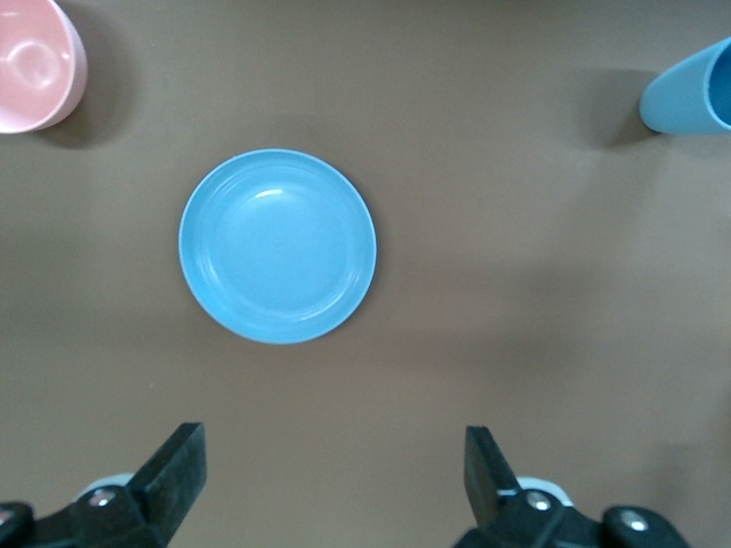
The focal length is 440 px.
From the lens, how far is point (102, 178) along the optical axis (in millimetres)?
449

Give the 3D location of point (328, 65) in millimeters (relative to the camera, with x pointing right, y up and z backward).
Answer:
(-39, 208, -434)

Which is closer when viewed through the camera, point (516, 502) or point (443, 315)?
point (516, 502)

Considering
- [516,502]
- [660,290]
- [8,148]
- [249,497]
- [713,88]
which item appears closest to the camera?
[516,502]

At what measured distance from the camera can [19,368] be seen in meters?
0.486

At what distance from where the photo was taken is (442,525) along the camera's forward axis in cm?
53.8

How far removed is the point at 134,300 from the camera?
1.557ft

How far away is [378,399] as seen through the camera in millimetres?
504

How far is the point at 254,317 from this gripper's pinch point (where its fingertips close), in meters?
0.327

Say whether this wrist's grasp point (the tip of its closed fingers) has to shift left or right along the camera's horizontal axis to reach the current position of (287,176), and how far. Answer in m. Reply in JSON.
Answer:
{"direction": "left", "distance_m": 0.071}

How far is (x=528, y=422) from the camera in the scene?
51.5 centimetres

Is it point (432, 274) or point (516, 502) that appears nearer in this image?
point (516, 502)

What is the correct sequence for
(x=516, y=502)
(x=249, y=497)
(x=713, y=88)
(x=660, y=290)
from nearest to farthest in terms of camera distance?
(x=516, y=502), (x=713, y=88), (x=660, y=290), (x=249, y=497)

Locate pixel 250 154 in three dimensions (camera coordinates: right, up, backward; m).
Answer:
(-0.115, 0.119, -0.432)

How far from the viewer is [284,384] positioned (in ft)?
1.632

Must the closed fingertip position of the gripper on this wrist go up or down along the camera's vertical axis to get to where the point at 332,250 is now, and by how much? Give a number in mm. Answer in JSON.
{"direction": "up", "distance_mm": 86}

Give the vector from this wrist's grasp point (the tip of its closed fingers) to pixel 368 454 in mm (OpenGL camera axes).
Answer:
(11, -150, -353)

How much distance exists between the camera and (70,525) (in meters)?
0.097

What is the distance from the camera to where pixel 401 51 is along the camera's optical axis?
43.4 centimetres

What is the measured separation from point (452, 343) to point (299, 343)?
0.557 ft

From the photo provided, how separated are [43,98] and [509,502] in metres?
0.519

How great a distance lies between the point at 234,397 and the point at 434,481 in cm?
25.6

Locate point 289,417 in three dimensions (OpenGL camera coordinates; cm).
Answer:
(-9.0, -16.2, -50.5)

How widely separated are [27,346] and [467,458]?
1.736ft

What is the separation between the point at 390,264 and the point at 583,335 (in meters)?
0.234

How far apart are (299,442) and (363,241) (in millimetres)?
247

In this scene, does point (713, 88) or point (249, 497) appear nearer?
point (713, 88)
